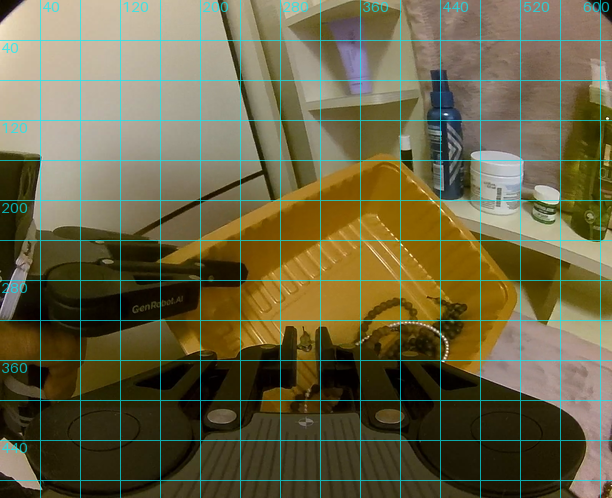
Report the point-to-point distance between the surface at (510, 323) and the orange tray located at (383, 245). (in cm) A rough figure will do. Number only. 17
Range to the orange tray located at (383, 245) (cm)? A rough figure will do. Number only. 30
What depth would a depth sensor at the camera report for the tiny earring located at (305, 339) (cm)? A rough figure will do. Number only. 23
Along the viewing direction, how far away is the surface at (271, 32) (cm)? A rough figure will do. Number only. 40
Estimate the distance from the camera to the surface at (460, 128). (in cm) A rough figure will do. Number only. 25
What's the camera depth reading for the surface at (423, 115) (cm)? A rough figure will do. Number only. 31
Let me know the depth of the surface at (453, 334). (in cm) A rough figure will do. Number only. 24
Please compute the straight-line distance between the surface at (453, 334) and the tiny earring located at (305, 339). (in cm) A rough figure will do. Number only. 14
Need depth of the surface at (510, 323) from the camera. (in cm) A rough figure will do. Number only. 24
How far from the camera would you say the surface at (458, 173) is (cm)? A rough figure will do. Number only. 28
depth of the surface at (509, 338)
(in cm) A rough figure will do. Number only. 23
